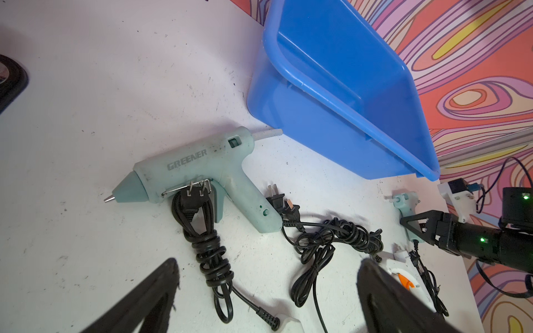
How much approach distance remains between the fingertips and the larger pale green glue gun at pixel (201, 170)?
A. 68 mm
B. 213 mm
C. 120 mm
C. 120 mm
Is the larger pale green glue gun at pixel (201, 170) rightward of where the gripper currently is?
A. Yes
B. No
B. No
